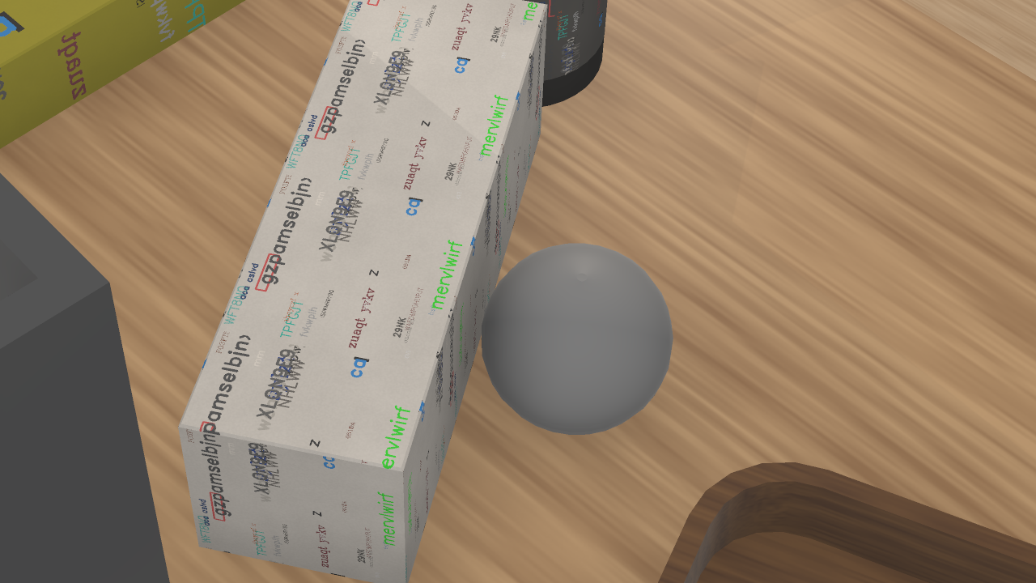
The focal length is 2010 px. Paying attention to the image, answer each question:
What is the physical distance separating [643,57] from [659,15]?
26 millimetres

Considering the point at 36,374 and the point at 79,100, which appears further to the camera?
the point at 79,100

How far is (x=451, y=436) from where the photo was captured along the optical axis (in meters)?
0.713

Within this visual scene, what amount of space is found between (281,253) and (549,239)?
0.137 meters

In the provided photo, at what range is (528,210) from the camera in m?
0.784

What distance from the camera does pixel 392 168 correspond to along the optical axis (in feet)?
2.292

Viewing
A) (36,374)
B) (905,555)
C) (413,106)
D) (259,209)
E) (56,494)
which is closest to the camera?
(36,374)

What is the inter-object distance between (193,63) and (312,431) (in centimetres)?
25.4

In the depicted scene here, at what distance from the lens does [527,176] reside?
792 mm

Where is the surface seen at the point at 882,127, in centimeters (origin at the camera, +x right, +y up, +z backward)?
(14.8, 6.7, -81.8)

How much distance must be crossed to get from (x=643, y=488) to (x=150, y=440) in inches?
6.86

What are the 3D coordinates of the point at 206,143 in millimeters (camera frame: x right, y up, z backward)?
(-124, 59, -801)

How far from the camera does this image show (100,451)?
0.511 metres

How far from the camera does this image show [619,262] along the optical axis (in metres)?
0.686

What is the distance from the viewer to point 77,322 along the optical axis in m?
0.472

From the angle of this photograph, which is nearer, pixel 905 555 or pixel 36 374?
pixel 36 374

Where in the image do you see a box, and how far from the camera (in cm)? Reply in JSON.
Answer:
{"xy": [367, 290], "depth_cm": 66.4}

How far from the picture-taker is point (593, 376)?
2.201 feet
